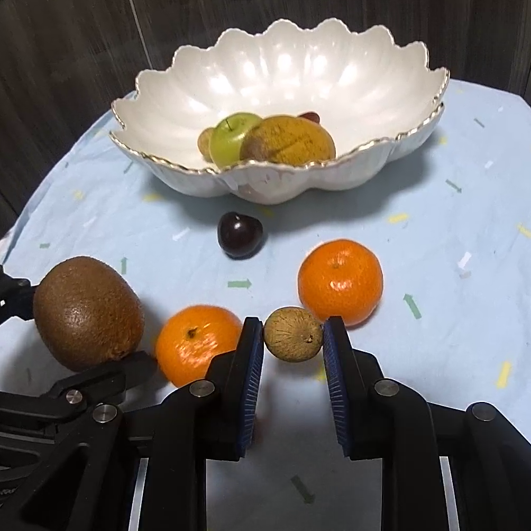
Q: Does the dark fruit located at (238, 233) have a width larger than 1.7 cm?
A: Yes
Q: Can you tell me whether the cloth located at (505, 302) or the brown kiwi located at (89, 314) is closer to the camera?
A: The brown kiwi
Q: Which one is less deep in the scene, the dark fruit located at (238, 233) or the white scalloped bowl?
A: The dark fruit
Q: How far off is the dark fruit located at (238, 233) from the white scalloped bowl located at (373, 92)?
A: 21.0 cm
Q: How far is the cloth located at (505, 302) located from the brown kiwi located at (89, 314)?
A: 21.7 cm
